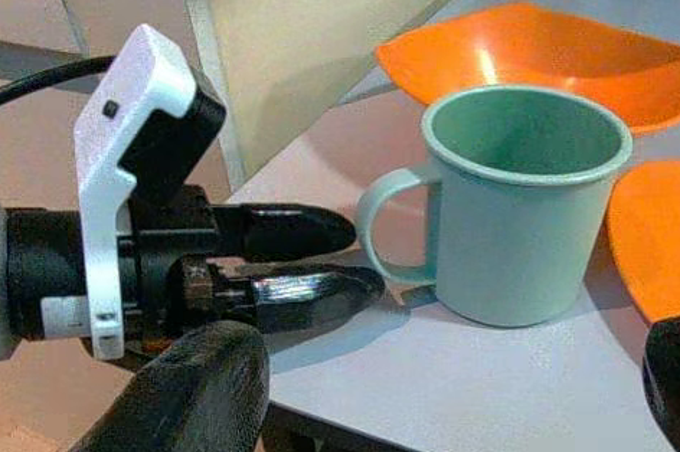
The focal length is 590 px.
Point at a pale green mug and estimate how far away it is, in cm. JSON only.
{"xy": [526, 159], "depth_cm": 27.7}
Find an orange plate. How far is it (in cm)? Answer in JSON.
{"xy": [651, 82], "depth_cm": 36.7}
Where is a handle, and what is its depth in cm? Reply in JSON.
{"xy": [405, 177], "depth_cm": 22.8}
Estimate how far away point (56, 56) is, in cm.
39.3
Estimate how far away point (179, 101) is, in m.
0.164
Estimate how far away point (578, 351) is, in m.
0.248
